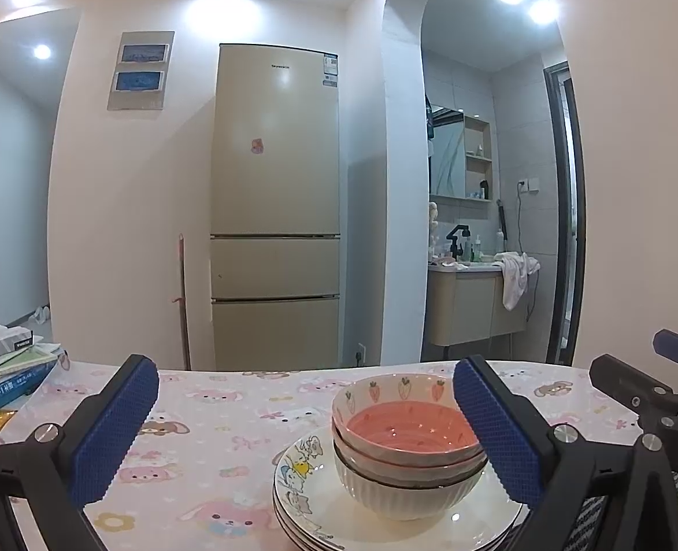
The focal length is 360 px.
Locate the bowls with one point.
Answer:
[403, 448]

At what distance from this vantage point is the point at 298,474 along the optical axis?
271 mm

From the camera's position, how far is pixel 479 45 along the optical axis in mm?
1991

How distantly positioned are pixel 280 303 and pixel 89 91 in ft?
5.146

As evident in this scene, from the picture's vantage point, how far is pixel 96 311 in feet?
5.043

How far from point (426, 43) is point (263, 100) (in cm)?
152.6

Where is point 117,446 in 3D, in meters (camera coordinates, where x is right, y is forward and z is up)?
(-0.056, 0.072, -0.046)

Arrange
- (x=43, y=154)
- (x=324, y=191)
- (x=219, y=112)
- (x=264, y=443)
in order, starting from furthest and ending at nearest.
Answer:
(x=43, y=154) > (x=324, y=191) > (x=219, y=112) > (x=264, y=443)

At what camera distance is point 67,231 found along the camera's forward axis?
1444mm

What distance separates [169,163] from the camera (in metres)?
1.612

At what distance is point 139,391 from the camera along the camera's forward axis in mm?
88

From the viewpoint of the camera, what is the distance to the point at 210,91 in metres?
1.642

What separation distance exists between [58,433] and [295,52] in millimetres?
1587

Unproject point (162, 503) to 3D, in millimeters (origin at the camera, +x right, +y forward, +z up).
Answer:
(-150, 239, -208)

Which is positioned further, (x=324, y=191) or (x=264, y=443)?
(x=324, y=191)

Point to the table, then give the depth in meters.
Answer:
(215, 419), 0.417 meters

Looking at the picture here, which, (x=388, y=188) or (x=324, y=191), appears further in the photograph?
(x=388, y=188)

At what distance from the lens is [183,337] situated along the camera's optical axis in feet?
4.888

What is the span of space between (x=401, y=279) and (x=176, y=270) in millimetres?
1121
